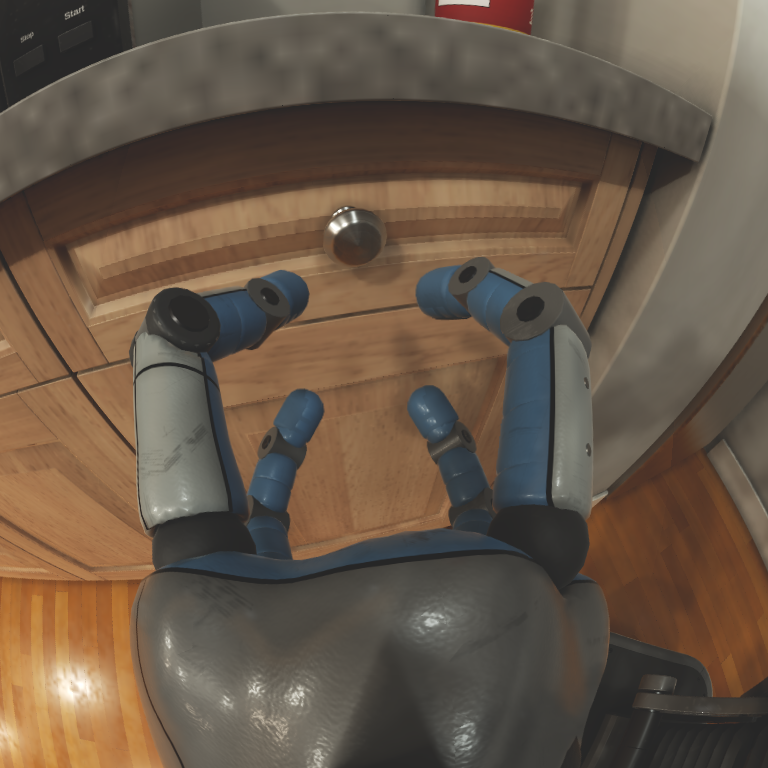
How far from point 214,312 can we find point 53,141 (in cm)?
13.3

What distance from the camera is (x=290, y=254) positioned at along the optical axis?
214 millimetres

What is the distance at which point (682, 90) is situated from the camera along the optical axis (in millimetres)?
149

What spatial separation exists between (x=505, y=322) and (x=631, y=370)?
379 millimetres

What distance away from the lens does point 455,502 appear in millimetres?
120

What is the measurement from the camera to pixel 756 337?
391mm

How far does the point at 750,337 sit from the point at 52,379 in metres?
0.90

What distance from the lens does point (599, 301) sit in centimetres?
31.1

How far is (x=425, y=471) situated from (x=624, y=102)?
1.471 feet

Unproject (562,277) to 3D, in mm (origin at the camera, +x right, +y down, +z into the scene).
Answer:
(149, -89, 276)

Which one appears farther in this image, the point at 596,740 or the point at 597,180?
the point at 596,740

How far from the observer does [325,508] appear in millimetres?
491

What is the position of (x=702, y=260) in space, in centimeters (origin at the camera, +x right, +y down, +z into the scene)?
(29.8, -11.5, 24.2)

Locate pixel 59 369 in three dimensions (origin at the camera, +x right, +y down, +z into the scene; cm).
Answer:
(-24.6, -1.1, 20.5)

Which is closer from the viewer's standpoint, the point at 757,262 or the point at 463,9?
the point at 463,9

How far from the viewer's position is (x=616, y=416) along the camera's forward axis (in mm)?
440

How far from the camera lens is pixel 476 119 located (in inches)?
6.56

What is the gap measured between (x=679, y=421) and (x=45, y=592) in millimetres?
1673

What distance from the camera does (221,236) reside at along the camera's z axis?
0.607 feet

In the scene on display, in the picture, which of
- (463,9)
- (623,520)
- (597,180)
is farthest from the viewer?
(623,520)

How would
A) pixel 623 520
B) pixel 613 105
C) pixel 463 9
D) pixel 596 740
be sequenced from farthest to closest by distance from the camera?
1. pixel 623 520
2. pixel 596 740
3. pixel 463 9
4. pixel 613 105

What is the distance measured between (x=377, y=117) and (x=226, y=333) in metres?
0.16
